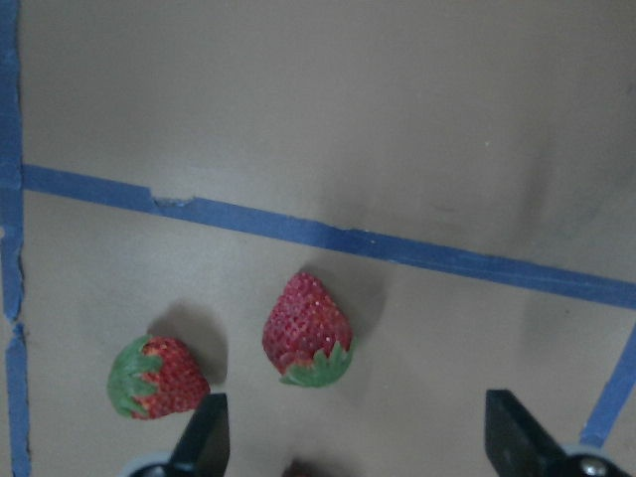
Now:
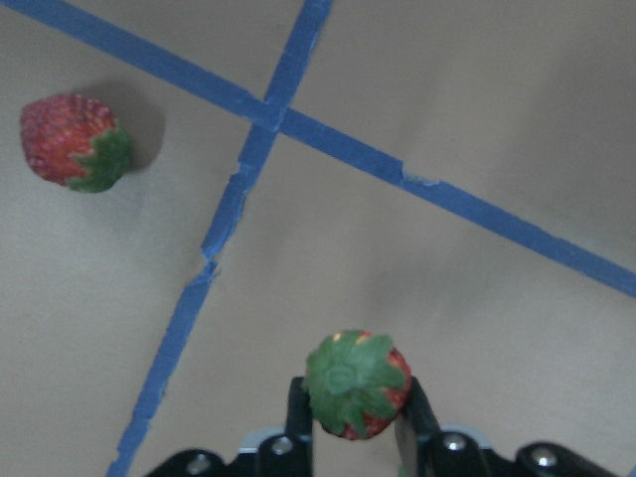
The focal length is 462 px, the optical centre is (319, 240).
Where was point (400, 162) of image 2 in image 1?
[147, 189]
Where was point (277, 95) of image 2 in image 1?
[7, 155]
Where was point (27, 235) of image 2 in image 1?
out of view
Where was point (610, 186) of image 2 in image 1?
[387, 158]
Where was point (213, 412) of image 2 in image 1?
[79, 464]
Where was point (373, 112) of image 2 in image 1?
[99, 147]
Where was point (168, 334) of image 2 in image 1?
[10, 396]
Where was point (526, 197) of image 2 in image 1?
[293, 193]
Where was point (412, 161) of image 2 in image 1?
[159, 186]
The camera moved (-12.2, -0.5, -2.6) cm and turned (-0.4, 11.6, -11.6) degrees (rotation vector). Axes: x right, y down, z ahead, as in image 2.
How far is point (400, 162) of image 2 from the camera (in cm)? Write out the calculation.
Same point in image 1: (147, 189)
Lens distortion: small
Corrected for the turn = (147, 189) rotated by (0.4, -11.6, 11.6) degrees = (47, 133)
Disparity in x = 47 - 400 = -353 px
Pixels from centre = 47 - 319 = -272 px
Depth = (focal length * move right - pixels from centre * move ahead) / disparity = (462 * (-12.2) - (-272) * (-2.6)) / (-353) = (-5636.4 - 707.2) / (-353) = -6343.6 / (-353) = 18.0 cm
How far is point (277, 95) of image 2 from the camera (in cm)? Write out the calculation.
Same point in image 1: (7, 155)
Lens distortion: small
Corrected for the turn = (7, 155) rotated by (0.4, -11.6, 11.6) degrees = (-123, 53)
Disparity in x = -123 - 277 = -400 px
Pixels from centre = -123 - 319 = -442 px
Depth = (focal length * move right - pixels from centre * move ahead) / disparity = (462 * (-12.2) - (-442) * (-2.6)) / (-400) = (-5636.4 - 1149.2) / (-400) = -6785.6 / (-400) = 17.0 cm
